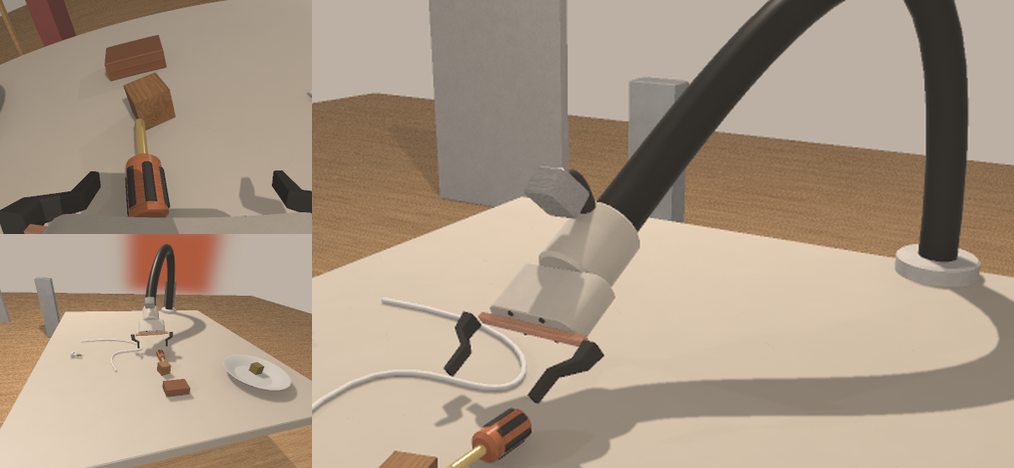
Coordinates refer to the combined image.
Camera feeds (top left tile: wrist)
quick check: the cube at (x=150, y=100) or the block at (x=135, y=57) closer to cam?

The cube is closer.

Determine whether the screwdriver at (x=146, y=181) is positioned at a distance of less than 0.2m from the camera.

yes

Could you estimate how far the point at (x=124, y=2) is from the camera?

That's 266.2cm.

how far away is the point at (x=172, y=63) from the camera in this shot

Roughly 27.6cm.

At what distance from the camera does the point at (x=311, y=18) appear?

The point at (x=311, y=18) sits about 30.7cm away.

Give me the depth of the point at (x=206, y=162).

It's about 17.8cm away.

